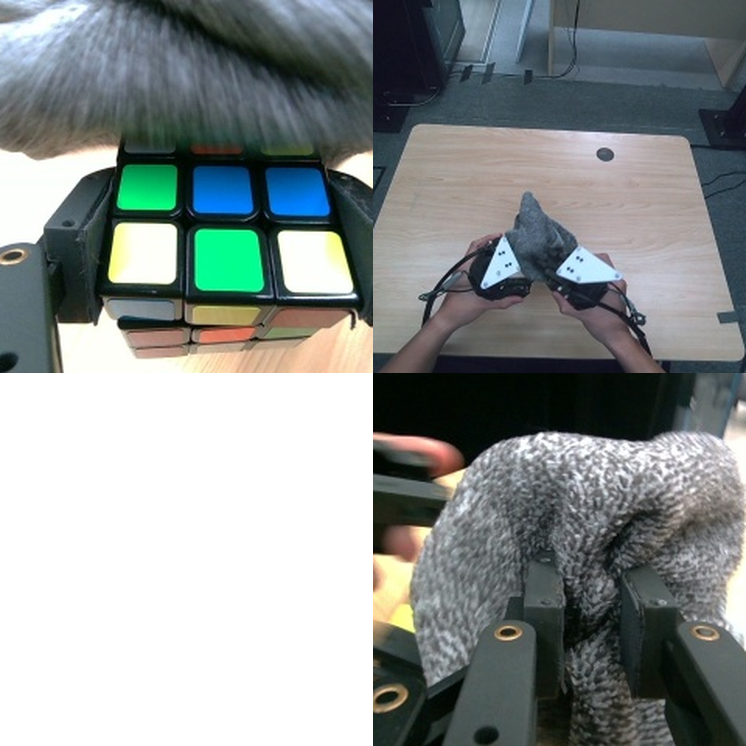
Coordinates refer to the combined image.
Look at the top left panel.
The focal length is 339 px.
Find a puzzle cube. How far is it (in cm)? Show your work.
Location: (223, 233)
Opposite edges: (106, 248), (347, 248)
Size in pixels = 347 - 106 = 241 px
True size ~ 5.6 cm
Depth = focal length * true size / size in pixels = 339 * 5.6 / 241 = 7.9 cm
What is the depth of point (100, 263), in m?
0.078
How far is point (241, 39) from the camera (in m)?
0.071
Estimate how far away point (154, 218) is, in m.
0.087
